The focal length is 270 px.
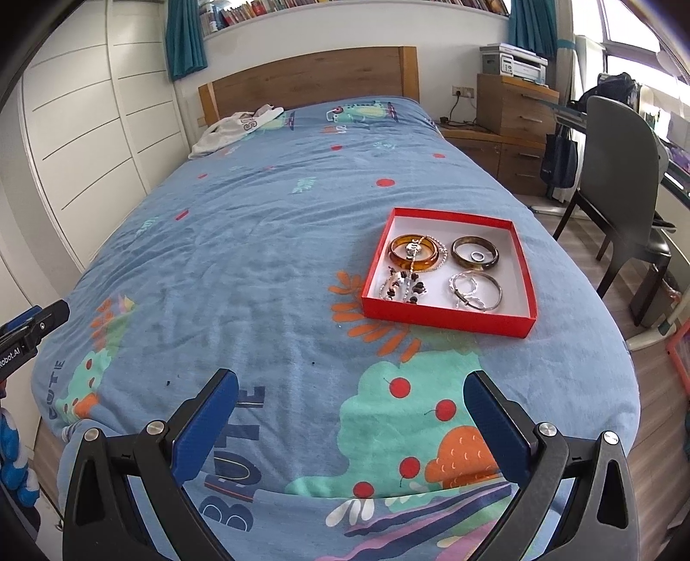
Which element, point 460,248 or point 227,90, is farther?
point 227,90

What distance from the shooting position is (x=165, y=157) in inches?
55.27

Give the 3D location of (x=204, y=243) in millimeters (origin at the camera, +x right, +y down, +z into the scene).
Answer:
(-302, -106, 482)

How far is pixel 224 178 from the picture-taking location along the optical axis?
77.2 cm

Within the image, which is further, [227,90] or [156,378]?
[227,90]

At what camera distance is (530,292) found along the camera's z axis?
27.0cm

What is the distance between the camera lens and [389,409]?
0.24 m

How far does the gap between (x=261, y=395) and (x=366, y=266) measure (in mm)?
224

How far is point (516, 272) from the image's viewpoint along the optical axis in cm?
32.8

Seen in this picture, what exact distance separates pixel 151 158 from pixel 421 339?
1982mm

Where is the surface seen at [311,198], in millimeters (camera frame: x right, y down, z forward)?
(-87, -211, 557)

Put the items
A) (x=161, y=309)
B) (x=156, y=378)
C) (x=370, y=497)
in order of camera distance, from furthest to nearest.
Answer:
(x=161, y=309) → (x=156, y=378) → (x=370, y=497)

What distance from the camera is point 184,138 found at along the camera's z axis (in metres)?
1.59

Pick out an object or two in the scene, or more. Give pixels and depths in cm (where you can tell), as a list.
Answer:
- blue patterned cover (258, 241): 45.5 cm
- white garment (235, 129): 123.2 cm
- dark bangle (474, 255)
- shallow red box (448, 312): 27.1 cm
- amber bangle (416, 253)

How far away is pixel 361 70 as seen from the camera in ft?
4.27

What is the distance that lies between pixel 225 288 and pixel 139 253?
365 millimetres

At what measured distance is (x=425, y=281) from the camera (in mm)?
349

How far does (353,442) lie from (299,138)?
119.1 centimetres
